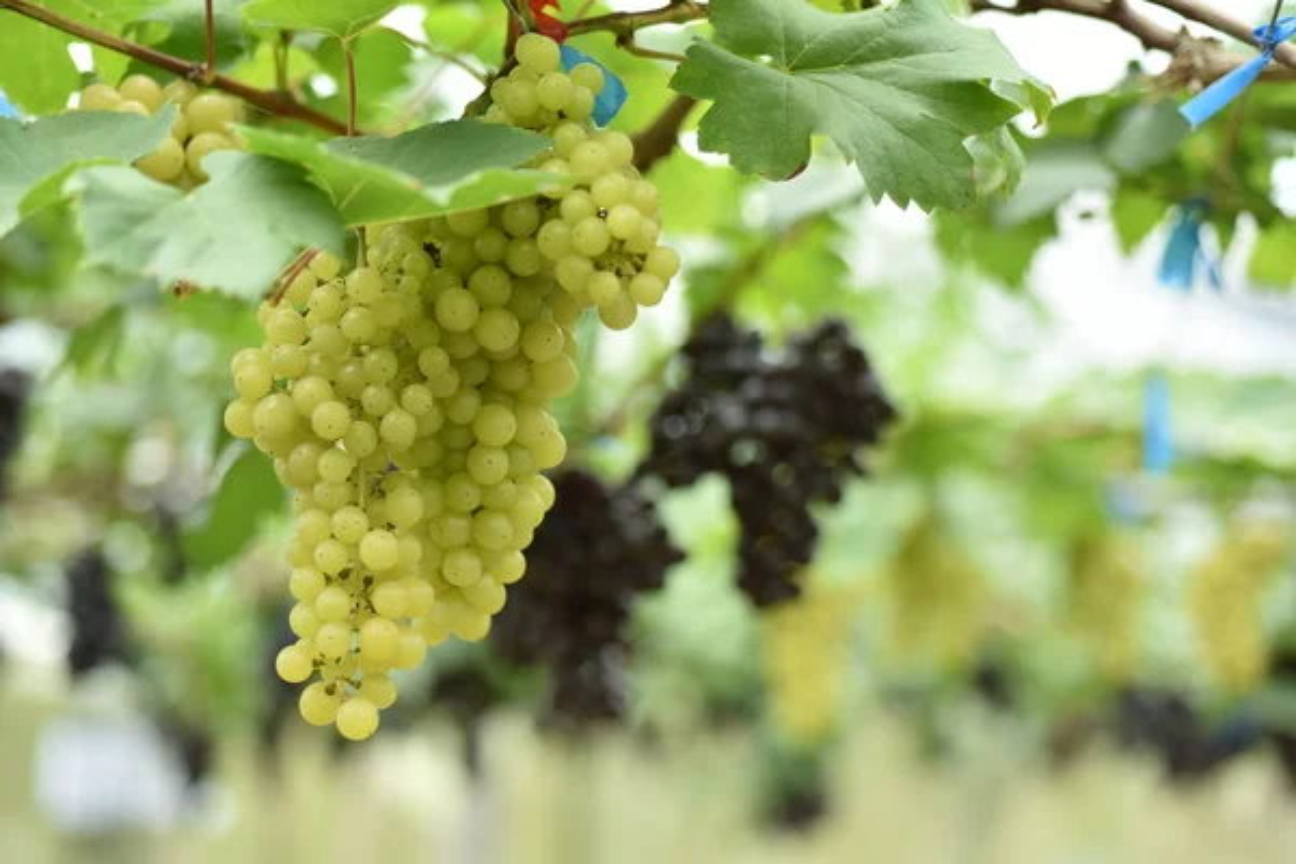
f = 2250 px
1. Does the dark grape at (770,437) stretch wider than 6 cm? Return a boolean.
True
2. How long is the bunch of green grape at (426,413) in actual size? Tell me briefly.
close to 25.0 cm
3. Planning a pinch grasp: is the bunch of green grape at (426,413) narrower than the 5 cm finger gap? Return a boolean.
False
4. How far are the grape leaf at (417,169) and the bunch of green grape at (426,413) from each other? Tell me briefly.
Looks like 8.8 cm.
